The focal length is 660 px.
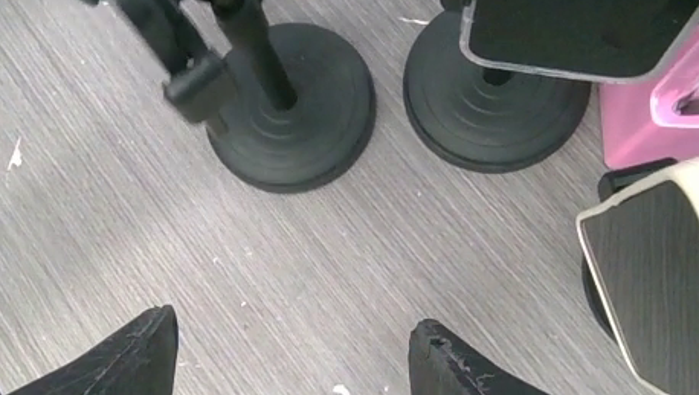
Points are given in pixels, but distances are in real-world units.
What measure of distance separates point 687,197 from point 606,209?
0.261ft

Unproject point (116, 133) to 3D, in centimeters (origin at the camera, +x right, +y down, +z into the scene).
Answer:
(-16.2, -4.4, 45.2)

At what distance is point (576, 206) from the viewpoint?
1.349 feet

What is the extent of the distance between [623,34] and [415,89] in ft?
0.613

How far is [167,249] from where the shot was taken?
43.1 cm

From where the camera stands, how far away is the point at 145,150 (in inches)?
17.60

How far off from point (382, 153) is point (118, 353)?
330mm

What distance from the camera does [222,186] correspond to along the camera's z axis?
436 millimetres

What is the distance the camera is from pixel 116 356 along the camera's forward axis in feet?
0.349

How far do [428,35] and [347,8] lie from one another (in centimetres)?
6.2

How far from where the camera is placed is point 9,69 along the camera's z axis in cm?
47.1

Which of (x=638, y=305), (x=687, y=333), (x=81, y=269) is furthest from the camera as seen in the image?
(x=81, y=269)

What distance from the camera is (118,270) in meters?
0.432

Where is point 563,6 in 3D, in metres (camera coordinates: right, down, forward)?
(0.071, -0.063, 0.232)

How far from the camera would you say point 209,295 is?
0.422 m

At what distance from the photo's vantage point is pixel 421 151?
1.400 feet

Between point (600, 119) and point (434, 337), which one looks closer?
point (434, 337)

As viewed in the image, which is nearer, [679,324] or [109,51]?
[679,324]

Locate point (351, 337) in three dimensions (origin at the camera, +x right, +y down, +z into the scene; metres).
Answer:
(0.001, 0.088, 0.408)

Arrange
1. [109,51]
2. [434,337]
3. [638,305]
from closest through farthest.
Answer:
1. [434,337]
2. [638,305]
3. [109,51]

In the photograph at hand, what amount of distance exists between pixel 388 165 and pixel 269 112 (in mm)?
83
